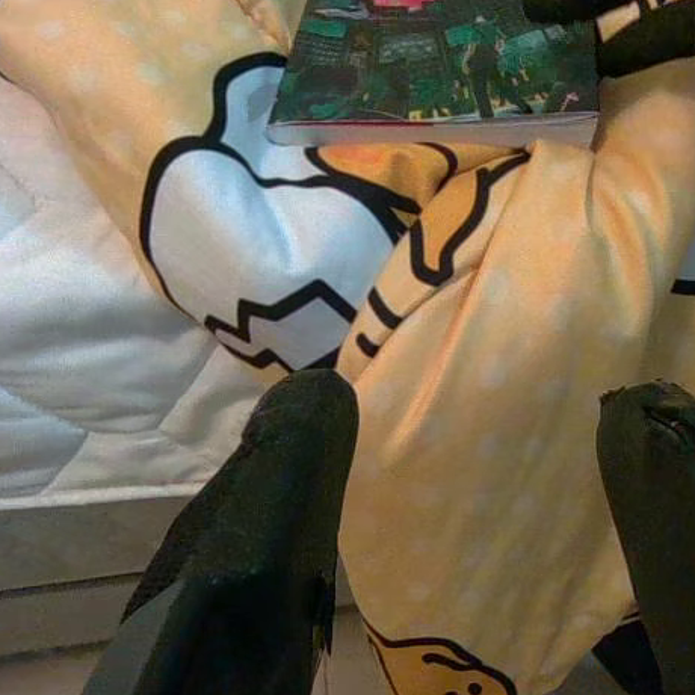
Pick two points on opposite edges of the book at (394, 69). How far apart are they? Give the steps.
Physical size ~ 13.5 cm
Edges: (286, 69), (596, 71)
Size in pixels = sqrt((596 - 286)**2 + (71 - 69)**2) = 310 px
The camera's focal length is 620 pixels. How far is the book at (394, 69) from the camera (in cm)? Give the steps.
Depth = focal length * physical size / size in pixels = 620 * 13.5 / 310 = 27.0 cm
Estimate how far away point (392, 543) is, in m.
0.26
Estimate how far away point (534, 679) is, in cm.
33.2
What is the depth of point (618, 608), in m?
0.33
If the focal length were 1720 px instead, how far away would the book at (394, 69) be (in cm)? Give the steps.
Depth = focal length * physical size / size in pixels = 1720 * 13.5 / 310 = 74.9 cm
